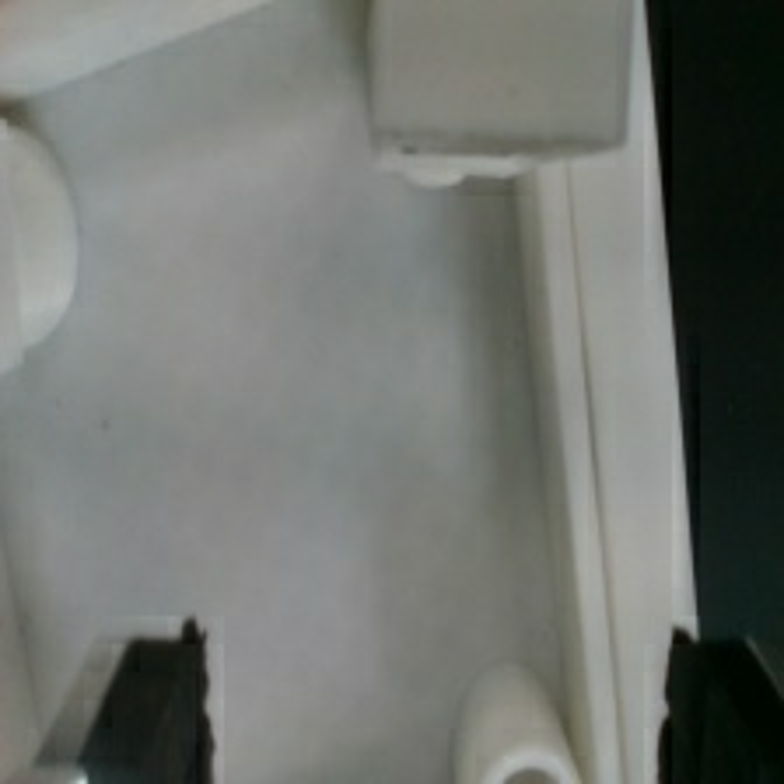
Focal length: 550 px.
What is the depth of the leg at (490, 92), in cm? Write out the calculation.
Actual span ≈ 2.8 cm
Edges: (372, 92), (624, 92)
Apparent span = 624 − 372 = 252 px
Distance from the camera = focal length × actual span / apparent span = 550 × 2.8 / 252 = 6.1 cm
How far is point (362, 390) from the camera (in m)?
0.158
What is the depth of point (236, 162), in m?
0.151
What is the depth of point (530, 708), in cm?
15.2
